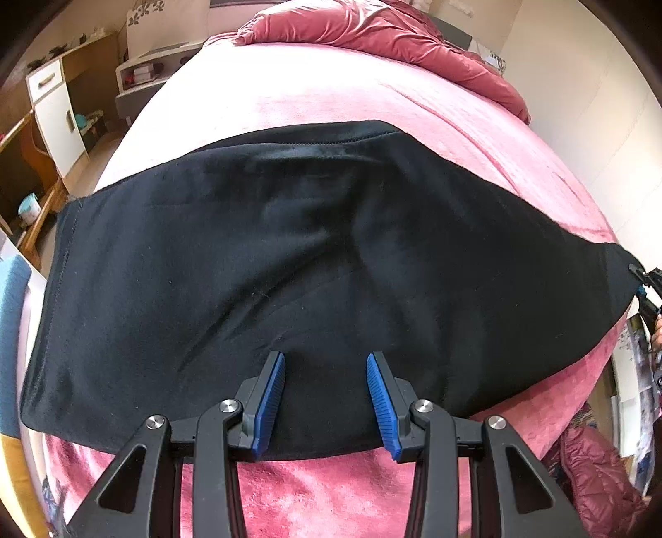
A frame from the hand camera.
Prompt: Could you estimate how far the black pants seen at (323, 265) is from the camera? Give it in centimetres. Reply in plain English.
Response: Relative to the camera, the black pants seen at (323, 265) sit at a depth of 14.9cm.

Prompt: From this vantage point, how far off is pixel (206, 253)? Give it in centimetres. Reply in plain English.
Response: From the look of it, pixel (206, 253) is 13.8cm from the camera.

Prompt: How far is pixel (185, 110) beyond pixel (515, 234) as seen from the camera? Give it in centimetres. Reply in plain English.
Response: The depth gap between pixel (515, 234) and the farther pixel (185, 110) is 7.0cm.

